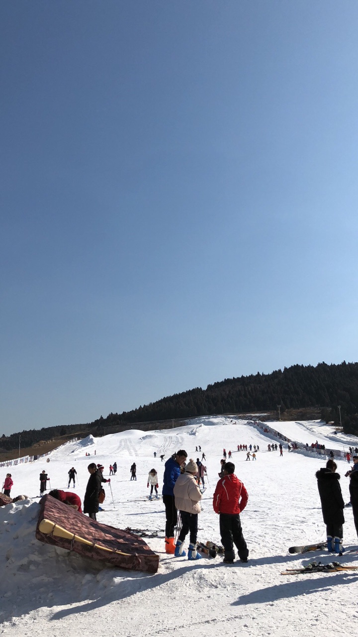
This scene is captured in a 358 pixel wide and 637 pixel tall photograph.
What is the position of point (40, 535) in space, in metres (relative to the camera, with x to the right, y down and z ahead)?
(-1.78, 2.78, 5.39)

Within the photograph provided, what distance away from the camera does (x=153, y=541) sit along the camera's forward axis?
714 cm

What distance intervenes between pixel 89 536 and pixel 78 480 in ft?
66.6

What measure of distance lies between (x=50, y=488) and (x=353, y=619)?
68.0ft

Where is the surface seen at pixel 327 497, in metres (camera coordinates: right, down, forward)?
(2.33, 2.80, 6.57)

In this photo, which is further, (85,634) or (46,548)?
(46,548)

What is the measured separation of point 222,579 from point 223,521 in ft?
2.85

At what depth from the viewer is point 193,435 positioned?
212 ft

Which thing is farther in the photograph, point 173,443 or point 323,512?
point 173,443

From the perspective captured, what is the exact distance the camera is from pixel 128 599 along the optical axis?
4836 millimetres

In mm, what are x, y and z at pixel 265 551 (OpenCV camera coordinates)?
(1316, 3533, 6359)

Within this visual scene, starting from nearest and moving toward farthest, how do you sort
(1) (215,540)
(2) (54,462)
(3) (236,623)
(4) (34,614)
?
(3) (236,623)
(4) (34,614)
(1) (215,540)
(2) (54,462)

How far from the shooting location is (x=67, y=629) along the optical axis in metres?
4.47

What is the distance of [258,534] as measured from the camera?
766 cm

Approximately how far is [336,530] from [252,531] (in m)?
2.15

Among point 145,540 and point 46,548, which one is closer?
point 46,548

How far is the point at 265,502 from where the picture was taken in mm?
12180

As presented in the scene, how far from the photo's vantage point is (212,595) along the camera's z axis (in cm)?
465

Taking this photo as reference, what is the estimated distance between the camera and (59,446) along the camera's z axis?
63281 mm

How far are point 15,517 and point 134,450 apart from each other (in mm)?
50106

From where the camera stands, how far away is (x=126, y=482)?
22.3 meters

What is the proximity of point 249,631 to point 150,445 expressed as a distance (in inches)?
2252

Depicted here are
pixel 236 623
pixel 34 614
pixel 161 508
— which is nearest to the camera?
pixel 236 623
